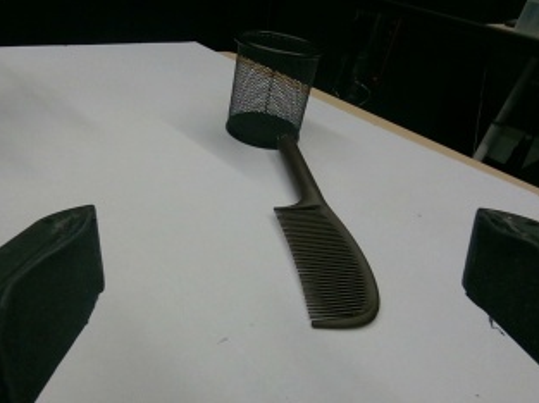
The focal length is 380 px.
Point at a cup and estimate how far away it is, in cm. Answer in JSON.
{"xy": [271, 88], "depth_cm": 35.7}
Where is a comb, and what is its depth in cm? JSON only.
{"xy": [326, 248], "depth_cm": 26.0}
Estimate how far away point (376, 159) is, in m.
0.41
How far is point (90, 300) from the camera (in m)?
0.08
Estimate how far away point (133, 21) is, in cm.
65.9
